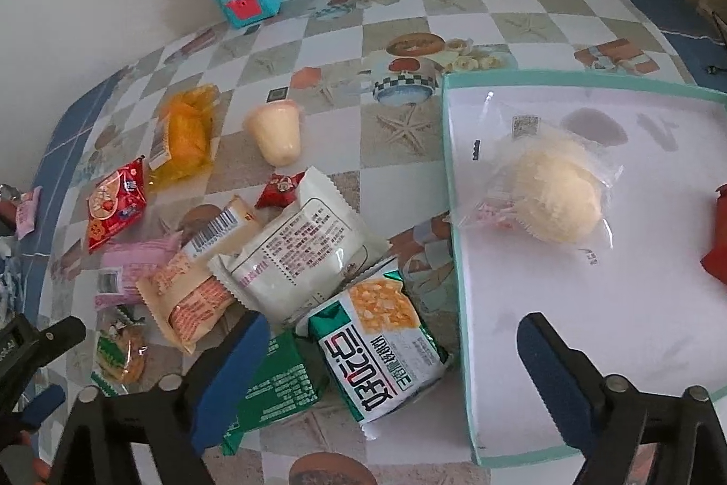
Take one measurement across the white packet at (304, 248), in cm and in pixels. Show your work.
Actual size: about 7.8 cm
Edges: (247, 300), (351, 207)
Size in pixels = sqrt((351 - 247)^2 + (300 - 207)^2) = 140 px
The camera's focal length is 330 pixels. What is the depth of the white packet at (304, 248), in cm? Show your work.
Depth = focal length * actual size / size in pixels = 330 * 7.8 / 140 = 18.4 cm
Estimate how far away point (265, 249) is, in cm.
16.4
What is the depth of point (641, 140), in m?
0.194
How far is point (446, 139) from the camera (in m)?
0.182
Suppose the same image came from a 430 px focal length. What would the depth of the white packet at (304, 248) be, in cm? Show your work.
Depth = focal length * actual size / size in pixels = 430 * 7.8 / 140 = 24.0 cm
